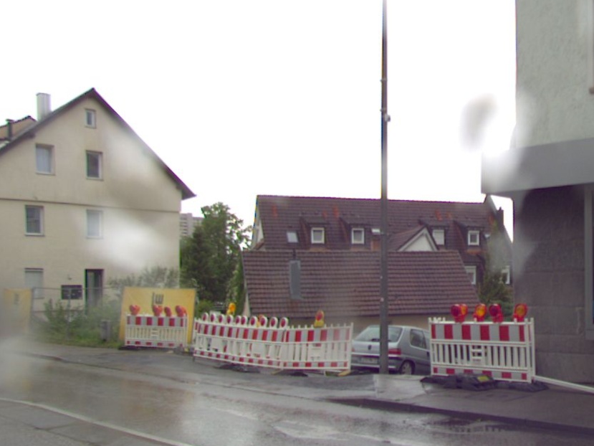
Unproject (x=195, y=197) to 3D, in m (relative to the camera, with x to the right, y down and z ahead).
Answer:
(-5.36, -1.27, 40.92)

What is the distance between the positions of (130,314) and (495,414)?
17888 mm

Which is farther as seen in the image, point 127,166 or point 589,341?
point 127,166

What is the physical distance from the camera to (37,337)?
2996 centimetres

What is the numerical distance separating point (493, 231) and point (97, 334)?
89.8 feet

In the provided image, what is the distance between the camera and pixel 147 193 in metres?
39.7

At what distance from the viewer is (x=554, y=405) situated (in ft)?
31.9

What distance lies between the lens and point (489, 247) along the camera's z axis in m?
45.1

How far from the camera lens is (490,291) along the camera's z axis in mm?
44891

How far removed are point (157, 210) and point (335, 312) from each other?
12.8 metres

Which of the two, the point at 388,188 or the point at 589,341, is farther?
the point at 388,188

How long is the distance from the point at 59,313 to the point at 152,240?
32.1 feet

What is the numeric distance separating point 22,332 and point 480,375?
24.3m

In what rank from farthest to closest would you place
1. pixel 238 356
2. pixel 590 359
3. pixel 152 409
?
1. pixel 152 409
2. pixel 238 356
3. pixel 590 359

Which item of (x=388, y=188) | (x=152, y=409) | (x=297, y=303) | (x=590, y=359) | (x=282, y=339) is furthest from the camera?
(x=297, y=303)

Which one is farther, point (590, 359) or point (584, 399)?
point (590, 359)

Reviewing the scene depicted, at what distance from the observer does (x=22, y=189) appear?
1424 inches

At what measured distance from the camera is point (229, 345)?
60.8ft

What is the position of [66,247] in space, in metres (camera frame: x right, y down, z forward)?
(-11.02, 1.28, 37.15)

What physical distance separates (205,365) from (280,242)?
29.7 m

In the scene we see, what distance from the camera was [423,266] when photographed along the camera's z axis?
3538cm

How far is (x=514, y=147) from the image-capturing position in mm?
12583

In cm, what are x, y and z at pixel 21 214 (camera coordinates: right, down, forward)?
(-1258, -26, 3609)
